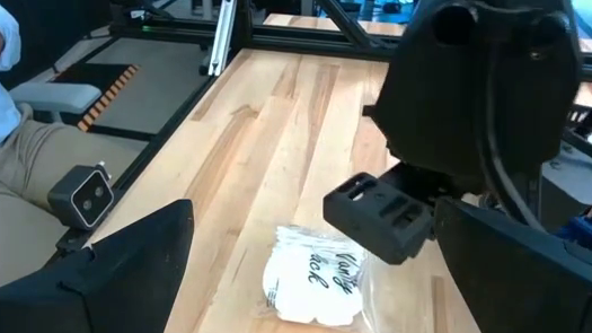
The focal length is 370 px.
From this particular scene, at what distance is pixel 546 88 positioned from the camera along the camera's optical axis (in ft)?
0.385

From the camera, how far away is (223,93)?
0.557 m

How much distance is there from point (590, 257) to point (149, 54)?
2943 mm

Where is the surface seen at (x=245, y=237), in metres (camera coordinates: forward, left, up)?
(0.357, 0.049, -0.068)

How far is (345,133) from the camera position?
483 millimetres

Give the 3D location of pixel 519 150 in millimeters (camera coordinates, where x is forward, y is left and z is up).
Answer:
(131, -79, 6)

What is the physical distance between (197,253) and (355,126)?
10.41 inches

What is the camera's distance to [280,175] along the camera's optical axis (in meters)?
0.422

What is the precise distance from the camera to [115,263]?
0.067 metres

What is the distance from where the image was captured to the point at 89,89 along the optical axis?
861mm

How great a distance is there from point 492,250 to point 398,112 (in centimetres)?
6.8

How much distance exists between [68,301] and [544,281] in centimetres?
8.2

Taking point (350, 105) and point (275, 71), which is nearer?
point (350, 105)

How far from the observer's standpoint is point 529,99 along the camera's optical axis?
0.121 meters

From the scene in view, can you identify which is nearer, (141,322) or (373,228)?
(141,322)

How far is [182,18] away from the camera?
721 mm

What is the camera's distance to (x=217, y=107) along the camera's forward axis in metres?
0.527

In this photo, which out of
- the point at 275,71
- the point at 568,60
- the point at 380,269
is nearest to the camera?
the point at 568,60

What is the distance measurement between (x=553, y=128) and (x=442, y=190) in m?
0.100

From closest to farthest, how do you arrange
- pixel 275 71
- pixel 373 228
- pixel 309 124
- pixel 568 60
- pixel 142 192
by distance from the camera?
1. pixel 568 60
2. pixel 373 228
3. pixel 142 192
4. pixel 309 124
5. pixel 275 71

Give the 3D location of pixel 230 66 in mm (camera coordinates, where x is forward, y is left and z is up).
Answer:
(626, 113, 172)

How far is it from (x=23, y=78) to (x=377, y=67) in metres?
2.566

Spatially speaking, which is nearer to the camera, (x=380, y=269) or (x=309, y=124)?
(x=380, y=269)
